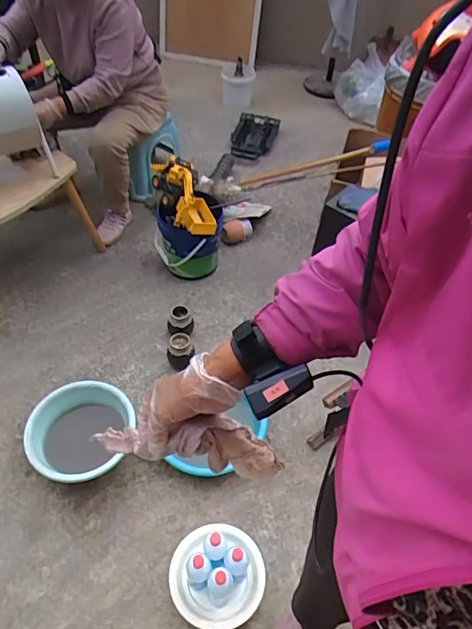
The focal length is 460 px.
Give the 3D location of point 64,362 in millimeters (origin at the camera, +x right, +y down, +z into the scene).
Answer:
(-610, 172, 1649)

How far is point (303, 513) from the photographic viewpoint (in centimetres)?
133.6

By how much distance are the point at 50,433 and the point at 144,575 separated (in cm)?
47.7

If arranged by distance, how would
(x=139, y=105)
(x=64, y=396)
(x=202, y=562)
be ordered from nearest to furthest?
(x=202, y=562) → (x=64, y=396) → (x=139, y=105)

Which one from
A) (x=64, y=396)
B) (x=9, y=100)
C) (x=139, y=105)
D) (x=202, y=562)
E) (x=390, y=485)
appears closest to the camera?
(x=390, y=485)

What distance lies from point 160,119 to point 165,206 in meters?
0.547

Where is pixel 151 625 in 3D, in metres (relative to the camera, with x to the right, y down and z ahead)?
(-0.210, 0.772, 1.145)

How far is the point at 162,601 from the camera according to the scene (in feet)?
3.864

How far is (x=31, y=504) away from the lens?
4.315ft

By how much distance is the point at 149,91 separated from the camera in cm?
203.9

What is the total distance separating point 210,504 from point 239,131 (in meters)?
2.114

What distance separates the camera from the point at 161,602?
1.175 meters

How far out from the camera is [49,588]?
1.182 meters

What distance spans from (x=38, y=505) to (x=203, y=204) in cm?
114.5

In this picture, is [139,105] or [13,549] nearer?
[13,549]

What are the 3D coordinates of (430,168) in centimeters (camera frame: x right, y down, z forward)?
(8.9, -6.7, 21.4)

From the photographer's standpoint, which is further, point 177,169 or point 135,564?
point 177,169

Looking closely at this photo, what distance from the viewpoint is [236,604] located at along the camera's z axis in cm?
115.5

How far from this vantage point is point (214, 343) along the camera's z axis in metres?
1.739

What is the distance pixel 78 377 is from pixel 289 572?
90.9cm

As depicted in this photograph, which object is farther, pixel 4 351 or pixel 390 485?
pixel 4 351

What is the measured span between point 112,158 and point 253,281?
737mm

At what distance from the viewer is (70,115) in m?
1.815
